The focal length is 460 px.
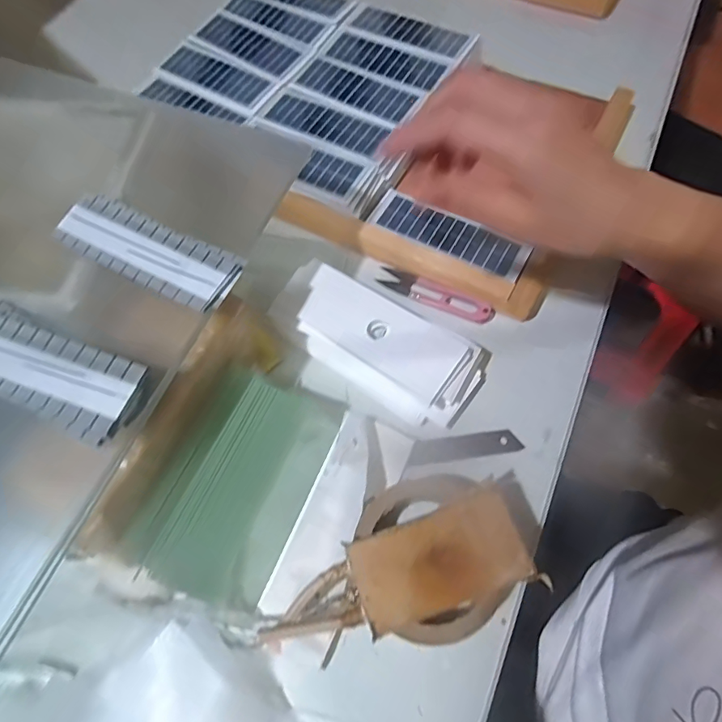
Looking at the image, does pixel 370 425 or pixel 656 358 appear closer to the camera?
pixel 370 425

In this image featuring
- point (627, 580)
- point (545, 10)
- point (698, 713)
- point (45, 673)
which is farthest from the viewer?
point (545, 10)

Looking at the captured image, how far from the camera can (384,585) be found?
0.26 m

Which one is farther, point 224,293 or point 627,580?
point 627,580

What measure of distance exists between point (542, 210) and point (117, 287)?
0.26 meters

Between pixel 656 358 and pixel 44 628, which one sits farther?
pixel 656 358

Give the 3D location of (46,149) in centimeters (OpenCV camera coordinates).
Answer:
(-24.5, -16.5, 36.2)

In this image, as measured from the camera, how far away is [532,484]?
0.33 m

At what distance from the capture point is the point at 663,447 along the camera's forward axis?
109.9 centimetres

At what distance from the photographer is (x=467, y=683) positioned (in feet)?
0.92

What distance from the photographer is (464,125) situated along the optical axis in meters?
0.23

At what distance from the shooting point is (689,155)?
2.309 feet

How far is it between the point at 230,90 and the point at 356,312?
0.31 m

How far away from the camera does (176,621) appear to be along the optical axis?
0.28 metres

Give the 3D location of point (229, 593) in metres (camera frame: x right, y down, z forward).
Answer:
(-0.084, 0.149, 0.297)

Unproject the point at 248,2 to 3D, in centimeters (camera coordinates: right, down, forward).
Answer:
(-12.9, -41.4, 53.6)

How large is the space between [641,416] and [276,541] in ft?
3.55

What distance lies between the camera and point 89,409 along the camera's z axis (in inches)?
9.54

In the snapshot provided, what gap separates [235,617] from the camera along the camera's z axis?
0.29 metres

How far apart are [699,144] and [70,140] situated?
2.704 ft

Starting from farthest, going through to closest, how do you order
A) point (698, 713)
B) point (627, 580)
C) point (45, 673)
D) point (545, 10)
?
point (545, 10) > point (627, 580) > point (45, 673) > point (698, 713)

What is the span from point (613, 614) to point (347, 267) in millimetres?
349

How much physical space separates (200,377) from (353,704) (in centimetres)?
22.0
